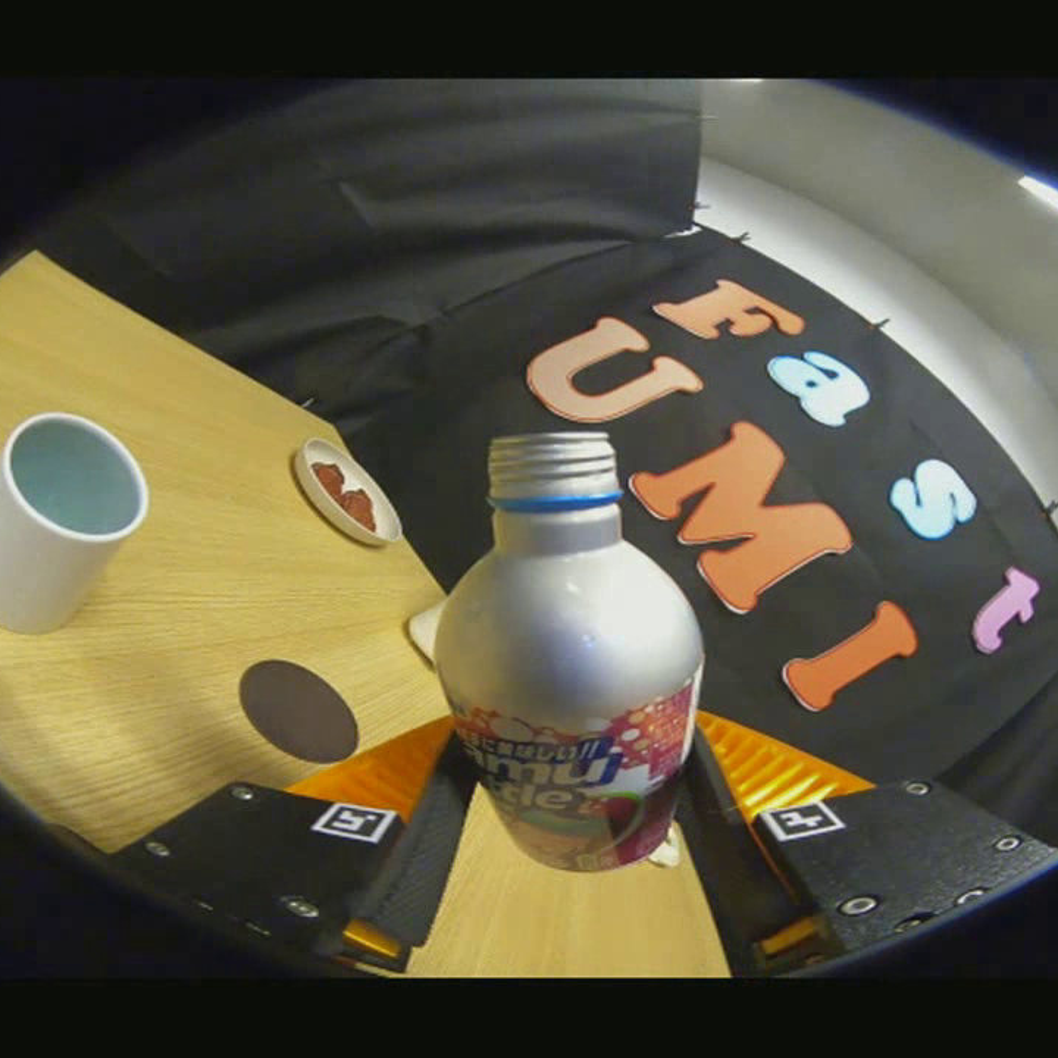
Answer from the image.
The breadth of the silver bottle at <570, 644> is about 2.4 inches.
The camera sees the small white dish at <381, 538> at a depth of 22.8 inches.
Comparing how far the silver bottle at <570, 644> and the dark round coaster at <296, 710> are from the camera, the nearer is the silver bottle.
